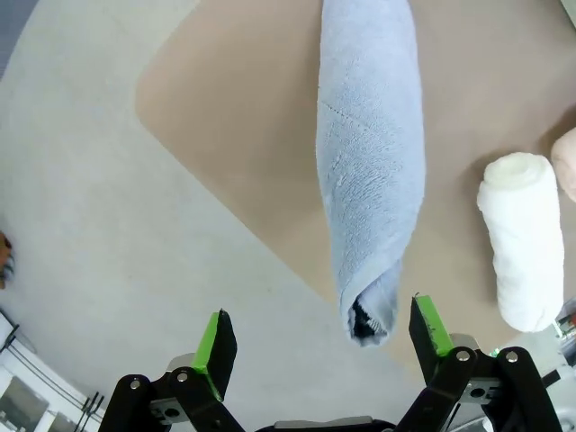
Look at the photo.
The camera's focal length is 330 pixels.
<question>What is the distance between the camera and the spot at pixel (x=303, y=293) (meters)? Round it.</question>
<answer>1.5 metres.</answer>
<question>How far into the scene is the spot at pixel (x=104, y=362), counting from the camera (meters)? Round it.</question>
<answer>2.1 metres.</answer>
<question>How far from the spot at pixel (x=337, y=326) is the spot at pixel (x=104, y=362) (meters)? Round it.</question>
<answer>1.8 metres.</answer>
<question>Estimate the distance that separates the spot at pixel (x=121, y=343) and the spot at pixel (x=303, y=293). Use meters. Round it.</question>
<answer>1.3 metres.</answer>
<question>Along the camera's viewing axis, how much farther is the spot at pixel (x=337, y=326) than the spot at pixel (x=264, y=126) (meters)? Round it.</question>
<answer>1.3 metres.</answer>
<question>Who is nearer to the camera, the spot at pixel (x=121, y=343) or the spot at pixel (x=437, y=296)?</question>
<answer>The spot at pixel (x=437, y=296).</answer>
